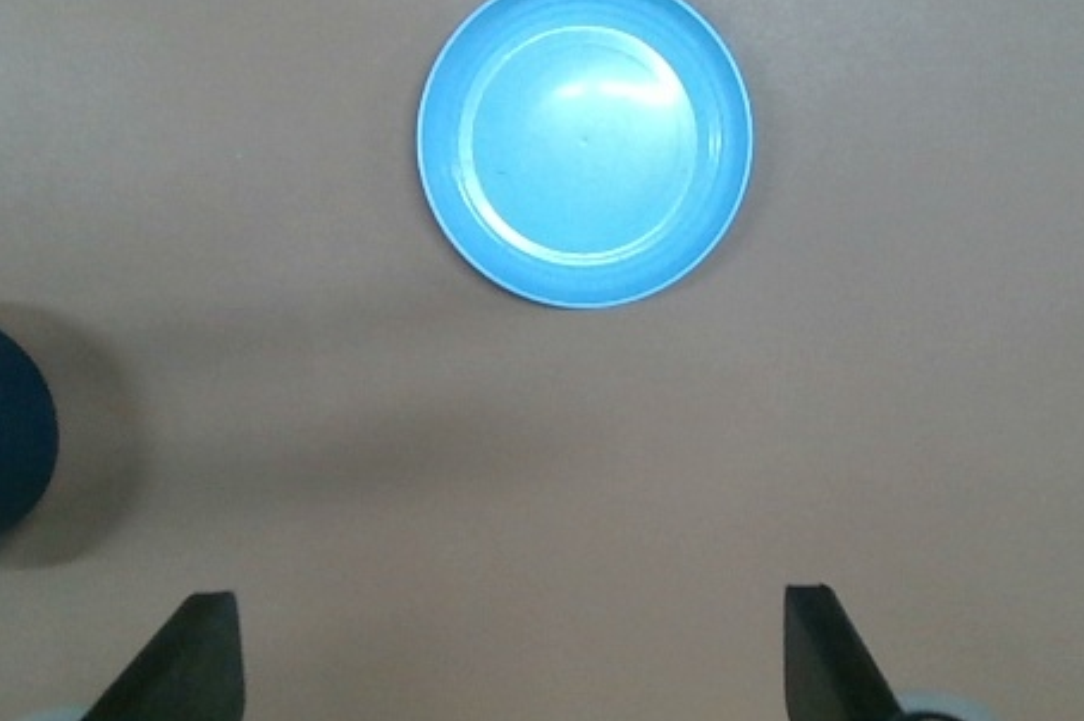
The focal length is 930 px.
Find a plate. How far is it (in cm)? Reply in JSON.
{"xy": [586, 120], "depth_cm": 55.8}
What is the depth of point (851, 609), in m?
0.605
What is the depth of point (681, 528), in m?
0.597
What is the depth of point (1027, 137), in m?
0.567
